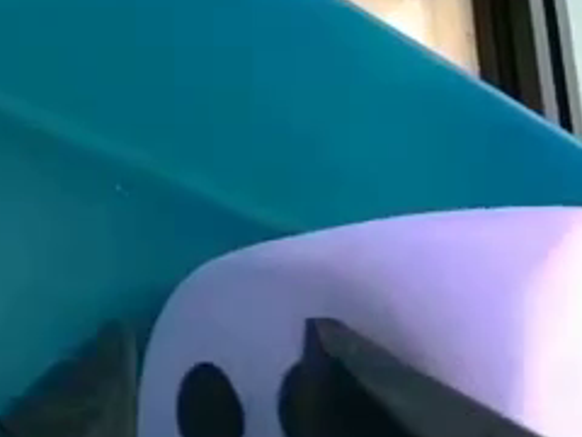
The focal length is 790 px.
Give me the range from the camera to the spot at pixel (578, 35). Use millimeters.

2029 mm

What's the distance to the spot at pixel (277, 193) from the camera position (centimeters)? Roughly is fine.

18 cm

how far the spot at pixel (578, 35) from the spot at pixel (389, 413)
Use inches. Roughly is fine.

83 in

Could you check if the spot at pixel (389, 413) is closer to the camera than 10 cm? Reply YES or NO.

YES

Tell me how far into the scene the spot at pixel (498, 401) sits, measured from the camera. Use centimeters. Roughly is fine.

10 cm

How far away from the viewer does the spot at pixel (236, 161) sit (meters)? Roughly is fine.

0.17 m

